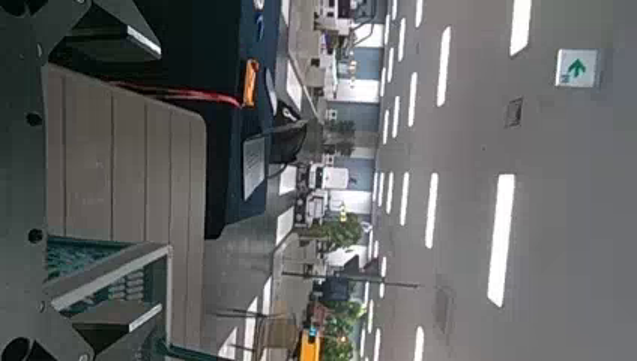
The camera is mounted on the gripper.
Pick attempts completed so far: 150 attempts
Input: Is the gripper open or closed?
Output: It is open.
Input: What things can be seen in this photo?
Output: There are gripper fingers, a beige slatted surface, a dark-covered table, a red strap, ceiling lights, a green and white sign, plants and a chair.
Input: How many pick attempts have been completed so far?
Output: 150 attempts have been completed so far.
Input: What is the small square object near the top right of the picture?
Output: It is a white sign with a green arrow on it.
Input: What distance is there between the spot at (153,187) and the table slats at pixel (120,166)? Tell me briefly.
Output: The distance is about 10.3 cm.
